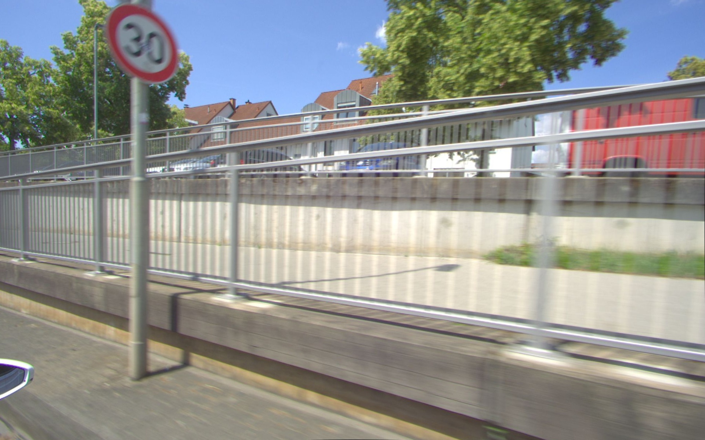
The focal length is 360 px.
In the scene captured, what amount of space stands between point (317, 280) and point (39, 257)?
16.6 feet

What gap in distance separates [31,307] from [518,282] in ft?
22.7

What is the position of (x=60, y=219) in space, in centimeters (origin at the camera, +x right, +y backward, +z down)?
(-412, -507, -10)

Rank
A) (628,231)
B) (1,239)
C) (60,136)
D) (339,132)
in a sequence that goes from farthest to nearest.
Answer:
1. (60,136)
2. (1,239)
3. (628,231)
4. (339,132)

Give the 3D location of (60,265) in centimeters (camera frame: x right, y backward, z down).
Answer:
(-415, -511, 53)

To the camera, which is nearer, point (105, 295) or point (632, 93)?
point (632, 93)

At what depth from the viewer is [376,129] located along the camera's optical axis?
236 cm

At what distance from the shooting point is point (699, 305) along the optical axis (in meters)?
3.21

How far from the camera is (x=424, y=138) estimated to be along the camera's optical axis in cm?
638

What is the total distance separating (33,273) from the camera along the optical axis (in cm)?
509

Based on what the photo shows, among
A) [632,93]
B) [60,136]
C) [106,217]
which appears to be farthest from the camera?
[60,136]

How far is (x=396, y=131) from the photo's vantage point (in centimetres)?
228

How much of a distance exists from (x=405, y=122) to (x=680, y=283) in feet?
13.7

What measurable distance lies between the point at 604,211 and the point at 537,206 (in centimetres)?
88

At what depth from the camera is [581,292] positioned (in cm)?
377

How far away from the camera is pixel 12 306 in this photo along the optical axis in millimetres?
5840

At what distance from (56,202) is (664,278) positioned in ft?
26.3

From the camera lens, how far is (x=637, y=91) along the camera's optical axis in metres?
1.64

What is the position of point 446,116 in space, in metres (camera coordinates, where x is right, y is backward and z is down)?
(0.55, -2.11, -0.62)

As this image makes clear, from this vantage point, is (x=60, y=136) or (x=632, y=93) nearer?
(x=632, y=93)

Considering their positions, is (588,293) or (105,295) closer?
(588,293)

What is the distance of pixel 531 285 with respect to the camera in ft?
13.5

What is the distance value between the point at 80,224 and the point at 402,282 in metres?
4.24
